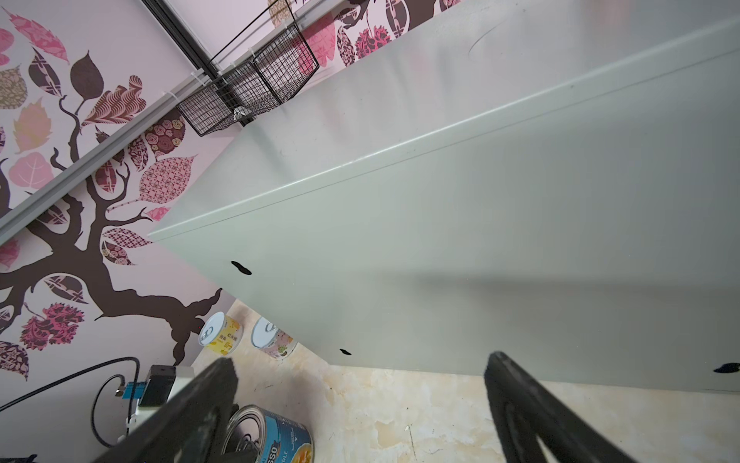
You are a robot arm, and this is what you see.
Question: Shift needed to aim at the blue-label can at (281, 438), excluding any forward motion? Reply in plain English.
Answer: Needs 10.4 cm left and 32.4 cm down to point at the blue-label can at (281, 438).

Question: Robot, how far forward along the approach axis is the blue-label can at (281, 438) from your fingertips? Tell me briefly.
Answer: Roughly 13.3 cm.

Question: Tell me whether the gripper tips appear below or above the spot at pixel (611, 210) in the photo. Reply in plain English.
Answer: The gripper tips appear below the spot at pixel (611, 210) in the photo.

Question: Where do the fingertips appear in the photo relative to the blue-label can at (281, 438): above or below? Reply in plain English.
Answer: The fingertips appear above the blue-label can at (281, 438) in the photo.

